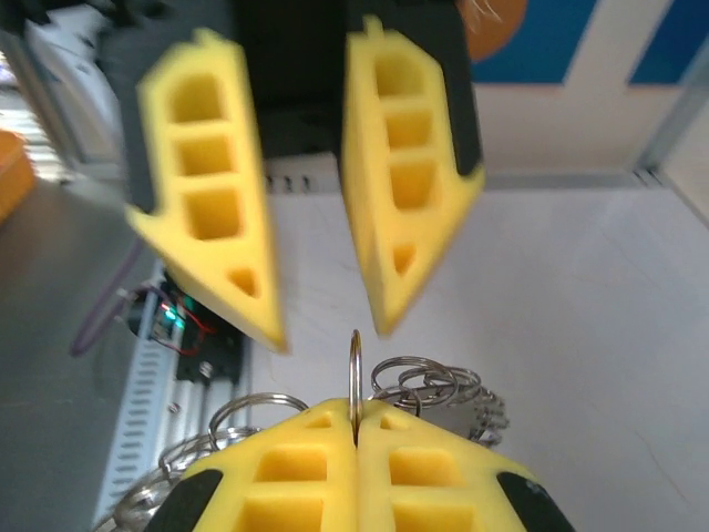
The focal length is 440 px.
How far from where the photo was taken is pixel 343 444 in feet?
0.234

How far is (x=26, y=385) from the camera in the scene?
450 millimetres

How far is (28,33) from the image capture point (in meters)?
0.349

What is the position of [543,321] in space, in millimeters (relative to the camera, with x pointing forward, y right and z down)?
(547, 241, 71)

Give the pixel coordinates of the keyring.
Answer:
(355, 367)

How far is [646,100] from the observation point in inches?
29.18

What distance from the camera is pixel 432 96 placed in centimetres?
9.8

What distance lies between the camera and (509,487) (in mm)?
60

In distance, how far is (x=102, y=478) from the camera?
15.73 inches

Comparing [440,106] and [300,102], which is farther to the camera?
[300,102]

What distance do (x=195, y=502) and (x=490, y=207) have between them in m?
0.685

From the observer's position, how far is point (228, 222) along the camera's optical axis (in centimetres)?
9.5

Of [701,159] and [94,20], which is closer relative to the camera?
[94,20]

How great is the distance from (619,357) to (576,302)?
0.279 feet

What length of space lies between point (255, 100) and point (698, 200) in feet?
2.889

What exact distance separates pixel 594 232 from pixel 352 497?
715 millimetres

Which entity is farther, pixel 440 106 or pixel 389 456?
pixel 440 106

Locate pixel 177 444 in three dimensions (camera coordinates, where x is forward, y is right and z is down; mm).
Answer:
(412, -166, 171)
